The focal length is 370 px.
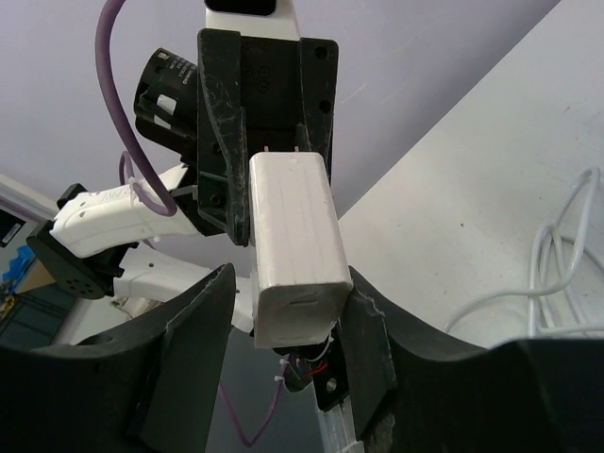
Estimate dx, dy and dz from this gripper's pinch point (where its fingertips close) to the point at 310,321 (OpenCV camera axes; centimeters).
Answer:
(0.9, 1.4, -2.2)

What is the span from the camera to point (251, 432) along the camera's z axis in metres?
0.621

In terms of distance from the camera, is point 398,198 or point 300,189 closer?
point 300,189

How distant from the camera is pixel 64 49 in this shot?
0.575m

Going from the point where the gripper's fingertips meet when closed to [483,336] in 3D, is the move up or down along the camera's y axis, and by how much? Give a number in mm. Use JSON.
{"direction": "down", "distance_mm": 100}

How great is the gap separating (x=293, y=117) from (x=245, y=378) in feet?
2.064

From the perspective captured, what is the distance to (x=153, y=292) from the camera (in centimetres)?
48.3

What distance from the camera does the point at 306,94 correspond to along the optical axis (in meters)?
0.196

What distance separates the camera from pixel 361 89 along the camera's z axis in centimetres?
70.3

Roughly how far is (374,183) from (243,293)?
43.2cm

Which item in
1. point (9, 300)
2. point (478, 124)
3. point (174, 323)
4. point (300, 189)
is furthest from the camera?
point (9, 300)

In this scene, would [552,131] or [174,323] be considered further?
[552,131]

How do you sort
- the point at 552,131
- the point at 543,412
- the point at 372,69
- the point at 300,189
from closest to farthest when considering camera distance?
the point at 543,412, the point at 300,189, the point at 552,131, the point at 372,69

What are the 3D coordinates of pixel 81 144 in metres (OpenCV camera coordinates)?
(-0.396, -0.157, 0.657)

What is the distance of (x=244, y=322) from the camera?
50.7 centimetres

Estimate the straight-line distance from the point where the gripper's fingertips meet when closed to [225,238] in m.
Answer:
0.702

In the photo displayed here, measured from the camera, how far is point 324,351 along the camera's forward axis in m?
0.570

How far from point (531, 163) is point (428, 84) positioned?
30.4 cm

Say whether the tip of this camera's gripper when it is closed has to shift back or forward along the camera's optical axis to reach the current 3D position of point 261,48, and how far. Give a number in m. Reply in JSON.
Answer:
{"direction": "forward", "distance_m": 0.059}

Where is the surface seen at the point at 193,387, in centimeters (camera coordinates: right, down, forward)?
(-2.7, 3.8, 9.1)

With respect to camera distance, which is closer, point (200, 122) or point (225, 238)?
point (200, 122)

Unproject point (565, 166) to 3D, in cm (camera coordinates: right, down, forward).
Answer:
(32.0, -8.0, 44.4)

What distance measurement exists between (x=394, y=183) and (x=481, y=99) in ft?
0.676

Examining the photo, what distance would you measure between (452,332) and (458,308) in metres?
0.032

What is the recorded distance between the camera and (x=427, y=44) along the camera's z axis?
672 mm

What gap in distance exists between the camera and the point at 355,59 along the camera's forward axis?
0.674 meters

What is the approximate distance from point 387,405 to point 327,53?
18.7 cm
